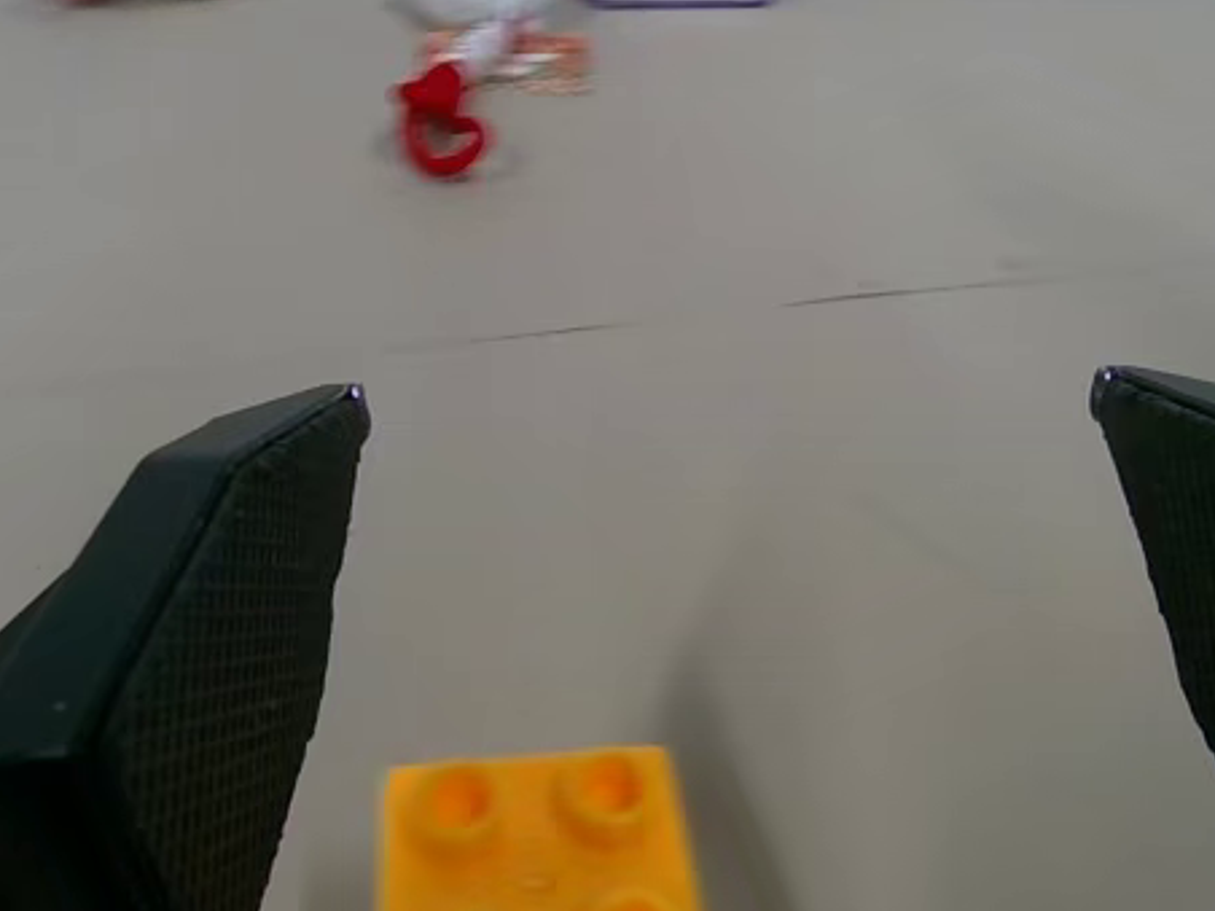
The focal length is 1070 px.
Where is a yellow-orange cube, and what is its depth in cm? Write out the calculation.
Location: (549, 877)
Edges: (383, 873), (694, 873)
Span in the image = 694 - 383 = 311 px
True span ~ 3.4 cm
Depth = focal length * true span / span in the image = 1070 * 3.4 / 311 = 11.7 cm
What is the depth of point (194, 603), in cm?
6.5
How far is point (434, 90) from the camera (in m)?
0.337
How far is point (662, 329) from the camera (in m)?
0.269
